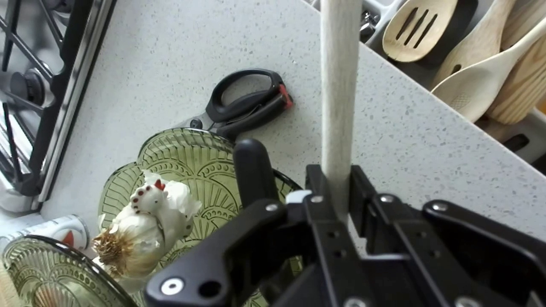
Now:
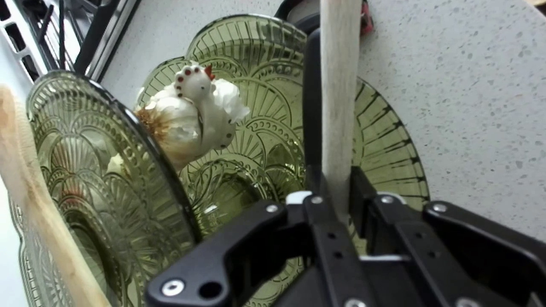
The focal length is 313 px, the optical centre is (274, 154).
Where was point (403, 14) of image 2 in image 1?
[314, 89]
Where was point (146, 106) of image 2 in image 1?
[110, 230]
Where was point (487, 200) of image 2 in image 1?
hidden
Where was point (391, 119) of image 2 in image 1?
hidden
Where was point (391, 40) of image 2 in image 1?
[310, 110]
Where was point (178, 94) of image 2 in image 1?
[136, 212]
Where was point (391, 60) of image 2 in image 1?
[314, 126]
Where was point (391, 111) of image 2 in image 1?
hidden
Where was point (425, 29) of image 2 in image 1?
hidden
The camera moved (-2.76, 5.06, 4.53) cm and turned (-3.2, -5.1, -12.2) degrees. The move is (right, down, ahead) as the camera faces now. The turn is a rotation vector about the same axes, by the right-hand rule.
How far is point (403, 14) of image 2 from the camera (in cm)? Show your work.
In image 1: (314, 89)
Lens distortion: small
Without the rotation = (314, 89) rotated by (3.2, 5.1, 12.2) degrees = (358, 83)
Parallax in y = 83 - 14 = 69 px
Pixels from centre = 83 - 154 = -71 px
Depth = (focal length · move down - pixels from centre · move ahead) / parallax = (313 · 5.06 - (-71) · 4.53) / 69 = (1583.78 - (-321.63)) / 69 = 1905.41 / 69 = 27.6 cm
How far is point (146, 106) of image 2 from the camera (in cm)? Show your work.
In image 1: (110, 230)
Lens distortion: small
Without the rotation = (110, 230) rotated by (3.2, 5.1, 12.2) degrees = (135, 178)
Parallax in y = 178 - 106 = 72 px
Pixels from centre = 178 - 154 = 24 px
Depth = (focal length · move down - pixels from centre · move ahead) / parallax = (313 · 5.06 - 24 · 4.53) / 72 = (1583.78 - 108.72) / 72 = 1475.06 / 72 = 20.5 cm
